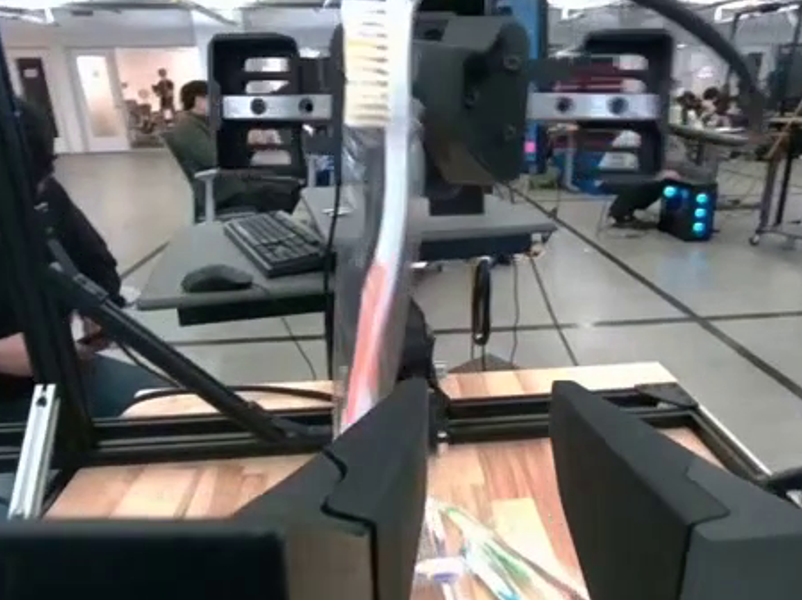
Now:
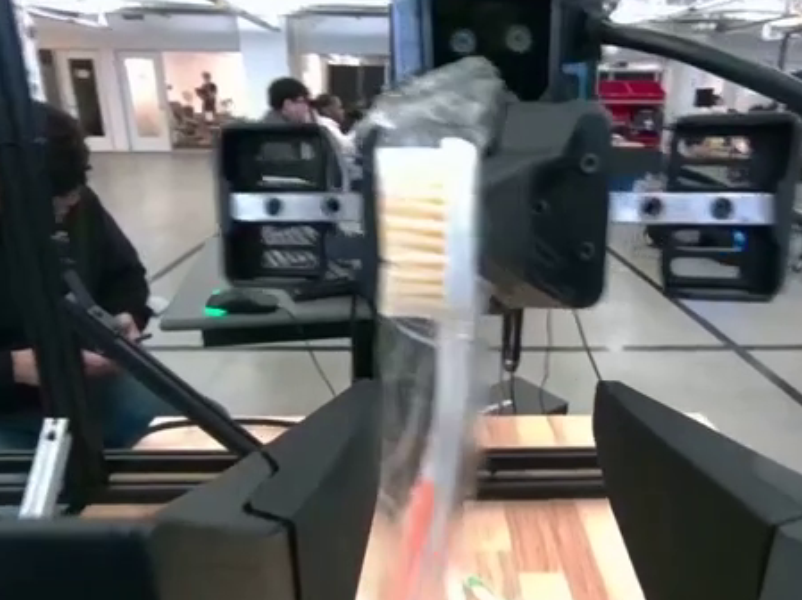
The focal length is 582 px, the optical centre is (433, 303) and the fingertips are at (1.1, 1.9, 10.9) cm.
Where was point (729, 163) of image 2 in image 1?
[629, 75]
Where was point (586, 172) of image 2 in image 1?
[509, 69]
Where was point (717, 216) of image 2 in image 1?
[614, 112]
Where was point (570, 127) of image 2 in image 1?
[495, 31]
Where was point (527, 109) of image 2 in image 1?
[463, 20]
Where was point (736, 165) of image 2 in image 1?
[634, 77]
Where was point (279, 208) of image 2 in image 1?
[263, 107]
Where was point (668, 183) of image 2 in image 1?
[579, 88]
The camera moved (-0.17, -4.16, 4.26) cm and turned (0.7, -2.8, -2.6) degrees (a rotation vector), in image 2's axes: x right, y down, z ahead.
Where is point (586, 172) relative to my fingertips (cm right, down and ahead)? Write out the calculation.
In image 1: (509, 69)
Lens distortion: small
Corrected for the turn = (509, 69) rotated by (-0.7, 2.8, 2.6) degrees = (548, 80)
Shift in y = 80 - 172 = -92 px
Pixels from centre = 80 - 303 = -223 px
Depth = (focal length × move down - pixels from centre × move ahead) / shift = (582 × (-4.16) - (-223) × 4.26) / (-92) = (-2421.12 - (-949.98)) / (-92) = -1471.14 / (-92) = 16.0 cm
Right of the camera = (x - centre x) × depth / focal length = (586 - 433) × 16.0 / 582 = 4.2 cm
Down from the camera = (y - centre y) × depth / focal length = (172 - 303) × 16.0 / 582 = -3.6 cm
Offset = (right, down, depth) - fingertips = (4.2, -3.6, 16.0) - (1.1, 1.9, 10.9) = (3.1, -5.5, 5.1) cm
Would the fingertips close on that exact spot? no
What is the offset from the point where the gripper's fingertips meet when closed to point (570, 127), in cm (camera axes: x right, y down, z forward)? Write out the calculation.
In image 1: (495, 31)
Lens distortion: small
Corrected for the turn = (495, 31) rotated by (-0.7, 2.8, 2.6) degrees = (536, 41)
Shift in y = 41 - 127 = -86 px
Pixels from centre = 41 - 303 = -262 px
Depth = (focal length × move down - pixels from centre × move ahead) / shift = (582 × (-4.16) - (-262) × 4.26) / (-86) = (-2421.12 - (-1116.12)) / (-86) = -1305 / (-86) = 15.2 cm
Right of the camera = (x - centre x) × depth / focal length = (570 - 433) × 15.2 / 582 = 3.6 cm
Down from the camera = (y - centre y) × depth / focal length = (127 - 303) × 15.2 / 582 = -4.6 cm
Offset = (right, down, depth) - fingertips = (3.6, -4.6, 15.2) - (1.1, 1.9, 10.9) = (2.5, -6.5, 4.3) cm
Would the fingertips close on that exact spot? no
